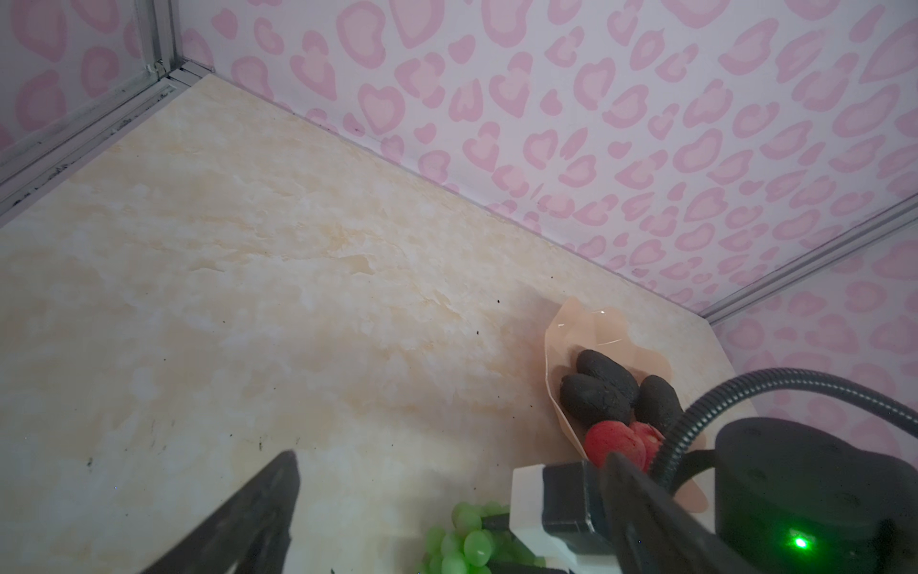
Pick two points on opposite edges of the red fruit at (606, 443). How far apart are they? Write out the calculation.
True size ≈ 6.3 cm
Edges: (584, 443), (644, 445)
Size in the image = √((644 - 584)² + (445 - 443)²) = 60 px
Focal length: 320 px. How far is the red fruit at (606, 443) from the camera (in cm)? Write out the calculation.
Depth = focal length × true size / size in the image = 320 × 6.3 / 60 = 33.6 cm
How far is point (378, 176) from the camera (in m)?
0.504
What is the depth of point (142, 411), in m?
0.230
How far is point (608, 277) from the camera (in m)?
0.680
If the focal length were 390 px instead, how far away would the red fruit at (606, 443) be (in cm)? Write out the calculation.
Depth = focal length × true size / size in the image = 390 × 6.3 / 60 = 41.0 cm
